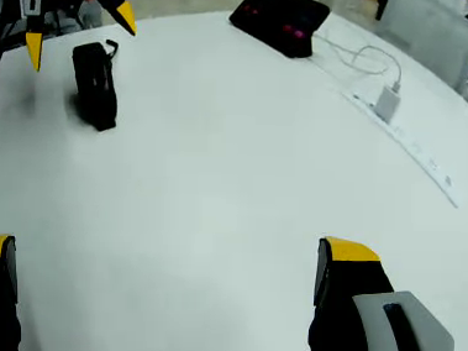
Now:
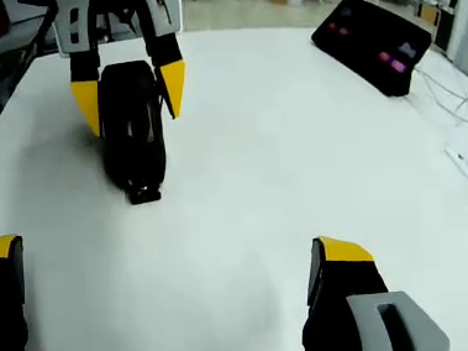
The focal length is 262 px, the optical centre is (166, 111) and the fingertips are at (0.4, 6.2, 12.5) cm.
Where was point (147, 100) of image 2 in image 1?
[103, 63]
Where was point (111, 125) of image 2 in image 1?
[81, 78]
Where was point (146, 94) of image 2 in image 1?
[102, 57]
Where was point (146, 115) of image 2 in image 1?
[103, 73]
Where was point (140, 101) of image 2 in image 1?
[99, 64]
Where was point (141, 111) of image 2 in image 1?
[100, 70]
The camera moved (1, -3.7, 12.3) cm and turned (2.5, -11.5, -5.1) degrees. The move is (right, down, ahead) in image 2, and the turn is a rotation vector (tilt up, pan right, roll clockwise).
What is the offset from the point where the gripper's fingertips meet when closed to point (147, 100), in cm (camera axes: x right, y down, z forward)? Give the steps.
In image 1: (103, 63)
Lens distortion: small
Corrected for the turn = (103, 63) rotated by (-2.5, 11.5, 5.1) degrees = (161, 73)
Disparity in y = 73 − 100 = -27 px
Pixels from centre = 73 − 111 = -38 px
Depth = (focal length × move down − pixels from centre × move ahead) ÷ disparity = (262 × (-3.7) − (-38) × 12.3) ÷ (-27) = (-969.4 − (-467.4)) ÷ (-27) = -502 ÷ (-27) = 18.6 cm
Right of the camera = (x − centre x) × depth ÷ focal length = (147 − 166) × 18.6 ÷ 262 = -1.3 cm
Down from the camera = (y − centre y) × depth ÷ focal length = (100 − 111) × 18.6 ÷ 262 = -0.8 cm
Offset = (right, down, depth) − fingertips = (-1.3, -0.8, 18.6) − (0.4, 6.2, 12.5) = (-1.7, -7.0, 6.1) cm
If I closed now, would that point be between the fingertips? no
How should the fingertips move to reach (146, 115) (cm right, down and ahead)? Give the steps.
In image 1: (103, 73)
Lens distortion: small
Corrected for the turn = (103, 73) rotated by (-2.5, 11.5, 5.1) degrees = (160, 82)
Disparity in y = 82 − 115 = -33 px
Pixels from centre = 82 − 111 = -29 px
Depth = (focal length × move down − pixels from centre × move ahead) ÷ disparity = (262 × (-3.7) − (-29) × 12.3) ÷ (-33) = (-969.4 − (-356.7)) ÷ (-33) = -612.7 ÷ (-33) = 18.6 cm
Right of the camera = (x − centre x) × depth ÷ focal length = (146 − 166) × 18.6 ÷ 262 = -1.4 cm
Down from the camera = (y − centre y) × depth ÷ focal length = (115 − 111) × 18.6 ÷ 262 = 0.3 cm
Offset = (right, down, depth) − fingertips = (-1.4, 0.3, 18.6) − (0.4, 6.2, 12.5) = (-1.8, -5.9, 6.1) cm
If I closed now, would that point be between the fingertips? no
